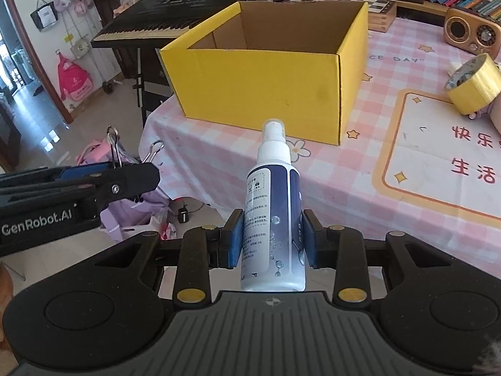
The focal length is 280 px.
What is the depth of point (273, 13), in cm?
44.5
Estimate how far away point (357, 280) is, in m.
0.06
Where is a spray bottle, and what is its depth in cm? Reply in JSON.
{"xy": [272, 265], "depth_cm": 10.8}
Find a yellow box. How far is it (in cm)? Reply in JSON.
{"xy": [256, 62], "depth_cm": 28.1}
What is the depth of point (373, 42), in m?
0.51
